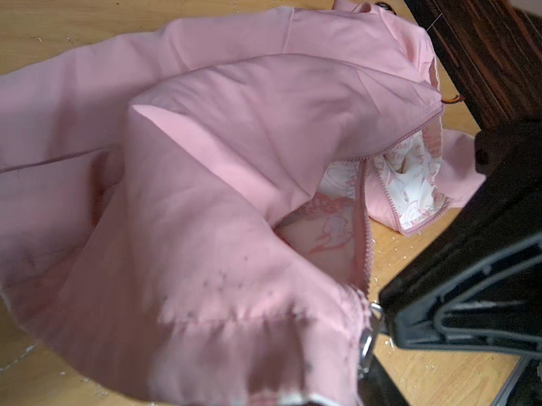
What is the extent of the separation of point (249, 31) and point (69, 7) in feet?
0.595

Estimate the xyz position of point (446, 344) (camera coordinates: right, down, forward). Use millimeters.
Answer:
(56, 42, 86)

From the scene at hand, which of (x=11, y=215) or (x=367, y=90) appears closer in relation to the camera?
(x=11, y=215)

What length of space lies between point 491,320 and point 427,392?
275mm

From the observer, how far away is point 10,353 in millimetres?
192

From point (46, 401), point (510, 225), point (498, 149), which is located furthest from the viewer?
point (46, 401)

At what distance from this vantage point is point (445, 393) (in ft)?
0.980

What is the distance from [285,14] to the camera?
0.293m

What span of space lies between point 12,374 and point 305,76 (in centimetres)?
28.0

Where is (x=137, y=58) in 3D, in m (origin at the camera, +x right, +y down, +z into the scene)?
(-0.120, -0.123, 0.275)

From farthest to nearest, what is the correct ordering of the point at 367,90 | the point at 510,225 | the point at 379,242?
the point at 379,242
the point at 367,90
the point at 510,225

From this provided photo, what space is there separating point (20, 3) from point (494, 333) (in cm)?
41.8

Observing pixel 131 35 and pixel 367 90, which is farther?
pixel 131 35

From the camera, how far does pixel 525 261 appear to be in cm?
7.6

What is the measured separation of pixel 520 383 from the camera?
0.336 m

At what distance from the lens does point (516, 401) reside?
12.48 inches

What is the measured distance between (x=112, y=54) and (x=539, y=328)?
339 mm

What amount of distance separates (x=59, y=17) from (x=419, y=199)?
1.417 feet

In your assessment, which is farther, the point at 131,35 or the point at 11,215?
the point at 131,35

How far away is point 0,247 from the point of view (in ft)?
0.637

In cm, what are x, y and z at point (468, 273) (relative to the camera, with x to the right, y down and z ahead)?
(5.8, 1.9, 7.9)

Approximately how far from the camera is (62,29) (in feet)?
0.963

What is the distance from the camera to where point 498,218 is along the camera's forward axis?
0.085m
